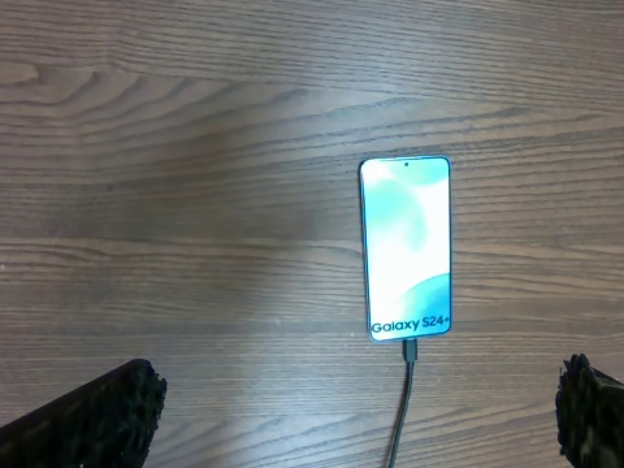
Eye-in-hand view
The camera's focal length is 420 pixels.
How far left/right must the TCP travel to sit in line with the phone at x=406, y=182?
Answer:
Best guess: 3.4 cm to the right.
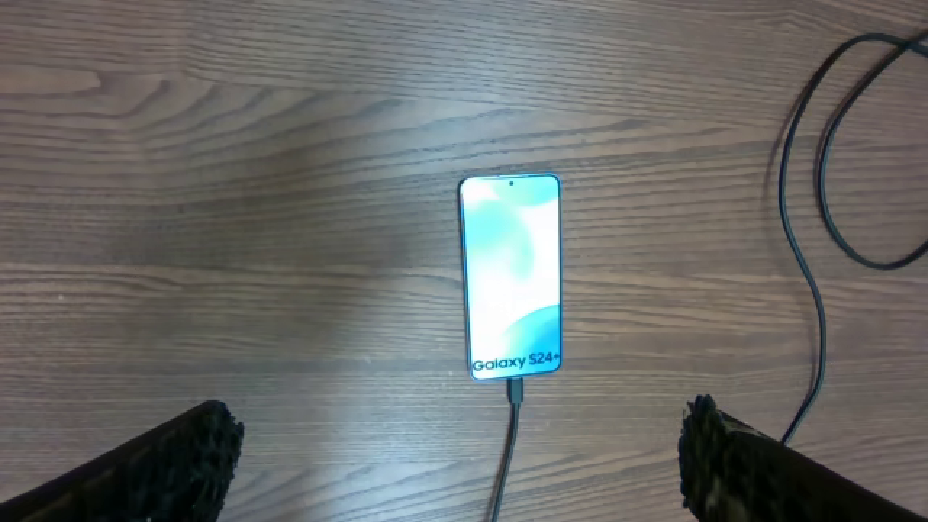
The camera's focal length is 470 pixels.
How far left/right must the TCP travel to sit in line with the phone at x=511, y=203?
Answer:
Best guess: 3.4 cm to the right.
